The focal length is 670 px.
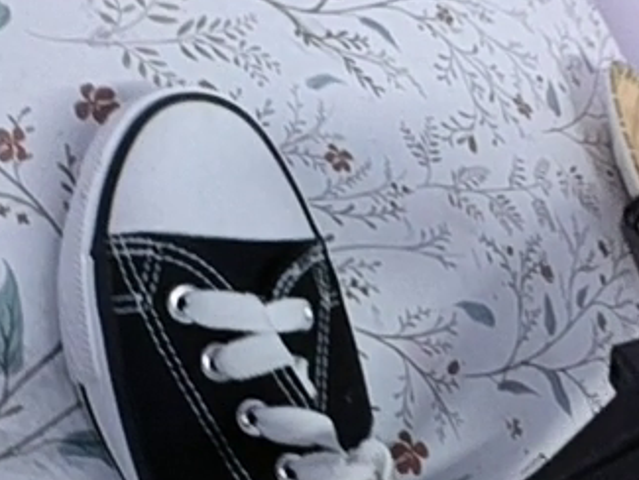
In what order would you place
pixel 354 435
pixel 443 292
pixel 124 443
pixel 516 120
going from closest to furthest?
pixel 124 443 < pixel 354 435 < pixel 443 292 < pixel 516 120

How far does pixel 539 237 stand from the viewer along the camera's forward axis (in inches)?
14.06

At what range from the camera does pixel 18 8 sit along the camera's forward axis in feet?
0.690

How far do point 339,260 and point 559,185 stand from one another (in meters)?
0.201

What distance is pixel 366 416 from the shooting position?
20.5 cm

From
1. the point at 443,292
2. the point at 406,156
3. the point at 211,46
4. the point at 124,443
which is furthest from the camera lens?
the point at 406,156

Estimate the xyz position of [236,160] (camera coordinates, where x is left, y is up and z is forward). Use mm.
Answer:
(24, 23, 193)

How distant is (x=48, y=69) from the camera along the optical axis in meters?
0.209

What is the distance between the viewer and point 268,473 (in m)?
0.163

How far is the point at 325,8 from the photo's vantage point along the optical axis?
0.314 m

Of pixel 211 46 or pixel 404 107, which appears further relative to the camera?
pixel 404 107

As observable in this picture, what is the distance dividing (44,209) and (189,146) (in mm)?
50

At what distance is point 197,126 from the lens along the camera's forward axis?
18.8cm

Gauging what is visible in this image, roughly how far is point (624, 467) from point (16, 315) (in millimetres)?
180

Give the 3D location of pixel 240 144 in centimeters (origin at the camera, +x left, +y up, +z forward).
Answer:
(2.3, 2.8, 19.6)

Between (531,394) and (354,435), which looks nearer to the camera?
(354,435)

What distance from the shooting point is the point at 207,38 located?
0.851 feet

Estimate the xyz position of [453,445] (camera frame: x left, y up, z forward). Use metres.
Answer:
(-0.054, -0.082, 0.257)

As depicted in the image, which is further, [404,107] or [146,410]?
[404,107]

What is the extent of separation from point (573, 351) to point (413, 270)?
0.396ft

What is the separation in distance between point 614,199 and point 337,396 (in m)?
0.328

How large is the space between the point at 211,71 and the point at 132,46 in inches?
1.31

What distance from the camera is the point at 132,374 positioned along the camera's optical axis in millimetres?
158
